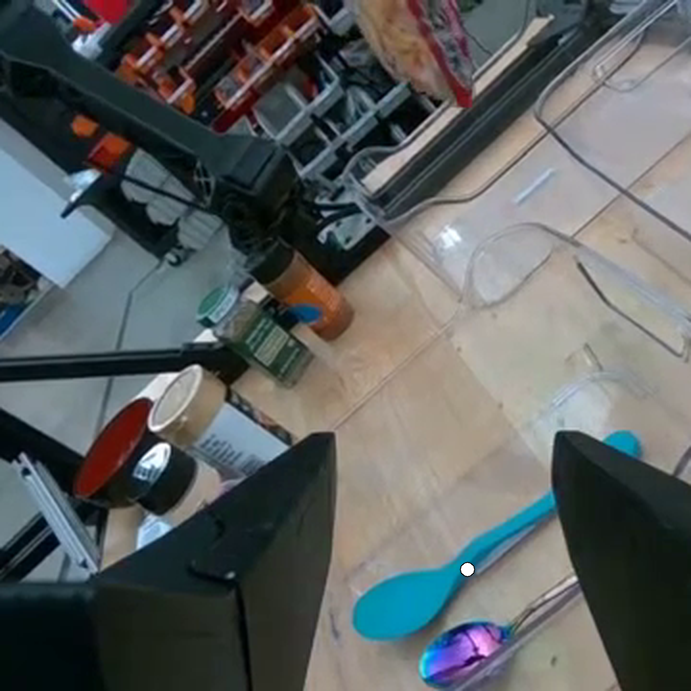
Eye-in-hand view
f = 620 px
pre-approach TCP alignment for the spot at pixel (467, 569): 1 inch right; 7 inches down
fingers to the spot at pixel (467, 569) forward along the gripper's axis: 7 inches
